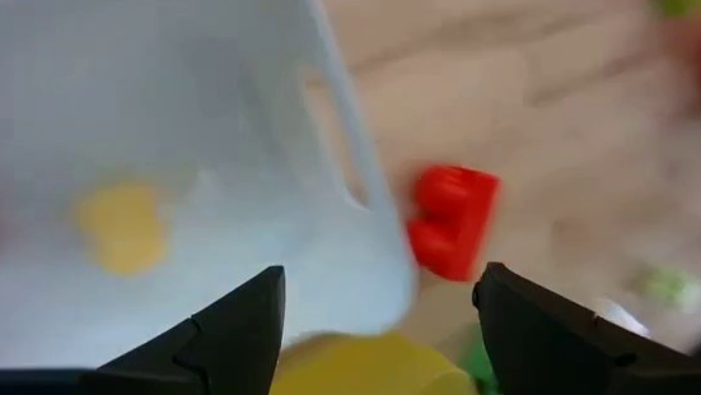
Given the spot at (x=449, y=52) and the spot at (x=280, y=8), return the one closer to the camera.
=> The spot at (x=280, y=8) is nearer the lens.
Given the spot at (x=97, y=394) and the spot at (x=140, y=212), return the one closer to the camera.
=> The spot at (x=97, y=394) is nearer the lens.
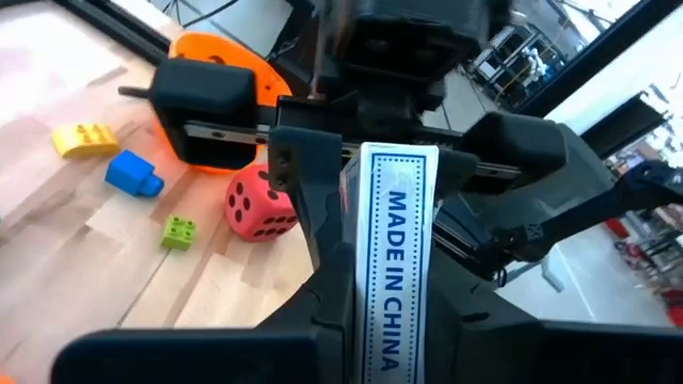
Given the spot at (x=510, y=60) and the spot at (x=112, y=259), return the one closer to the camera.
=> The spot at (x=112, y=259) is nearer the lens.
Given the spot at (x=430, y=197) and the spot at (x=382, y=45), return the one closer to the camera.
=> The spot at (x=430, y=197) is nearer the lens.
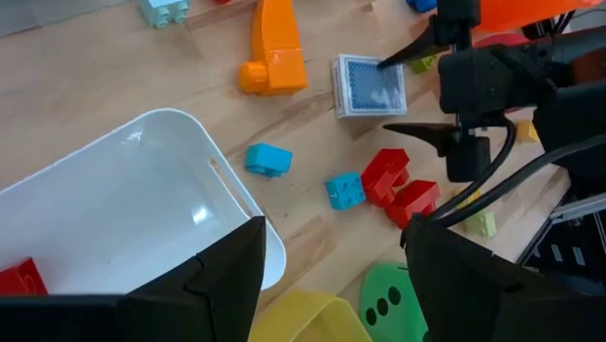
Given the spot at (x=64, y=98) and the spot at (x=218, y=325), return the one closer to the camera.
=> The spot at (x=218, y=325) is nearer the lens.
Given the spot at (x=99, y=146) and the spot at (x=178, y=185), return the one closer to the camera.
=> The spot at (x=99, y=146) is nearer the lens.
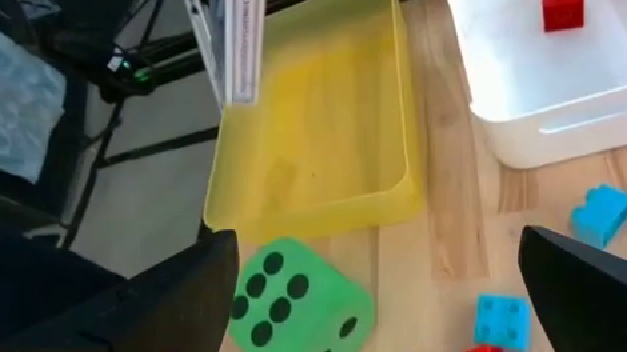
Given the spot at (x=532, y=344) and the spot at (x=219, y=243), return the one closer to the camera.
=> The spot at (x=219, y=243) is nearer the lens.
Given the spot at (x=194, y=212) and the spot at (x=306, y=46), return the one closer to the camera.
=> The spot at (x=306, y=46) is nearer the lens.
